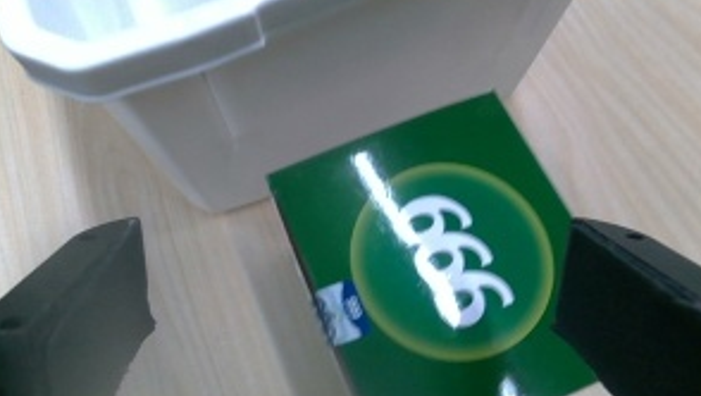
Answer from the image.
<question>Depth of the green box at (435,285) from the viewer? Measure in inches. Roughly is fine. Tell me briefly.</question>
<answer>The green box at (435,285) is at a depth of 5 inches.</answer>
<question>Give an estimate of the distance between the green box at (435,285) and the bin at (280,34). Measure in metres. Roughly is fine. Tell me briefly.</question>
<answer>The estimated distance from the bin at (280,34) to the green box at (435,285) is 0.07 metres.</answer>
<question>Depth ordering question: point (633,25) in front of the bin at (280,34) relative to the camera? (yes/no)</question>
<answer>No</answer>
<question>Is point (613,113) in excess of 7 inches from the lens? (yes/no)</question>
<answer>Yes</answer>
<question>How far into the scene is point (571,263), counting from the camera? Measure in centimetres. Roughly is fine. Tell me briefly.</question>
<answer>Looking through the camera, point (571,263) is about 10 centimetres away.</answer>
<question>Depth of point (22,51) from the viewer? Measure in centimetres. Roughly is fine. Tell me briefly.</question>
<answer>The z-distance from the camera to point (22,51) is 10 centimetres.</answer>
